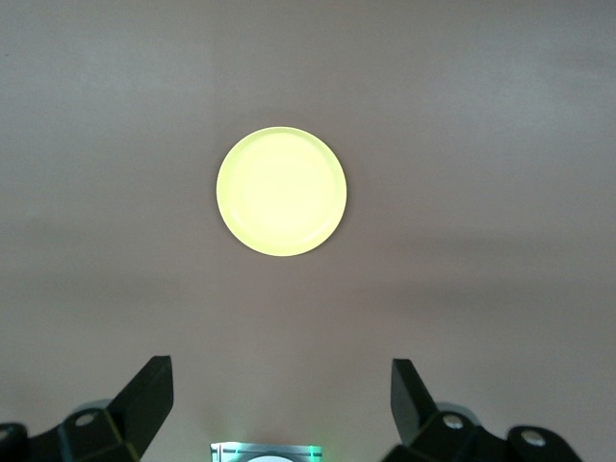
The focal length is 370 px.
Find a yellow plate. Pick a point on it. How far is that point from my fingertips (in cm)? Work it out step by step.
Where the fingertips would meet: at (285, 368), depth ≈ 16.4 cm
Yellow plate: at (281, 185), depth ≈ 54.3 cm
Forward = object depth - fingertip depth = 54.3 - 16.4 = 37.9 cm
Right of the fingertips ≈ -3.1 cm
Down from the fingertips ≈ -12.8 cm
Distance = sqrt(forward^2 + right^2 + down^2) = sqrt(37.9^2 + (-3.1)^2 + (-12.8)^2) = 40.1 cm
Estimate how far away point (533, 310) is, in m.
0.592
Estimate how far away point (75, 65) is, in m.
0.510
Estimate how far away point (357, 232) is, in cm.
56.4
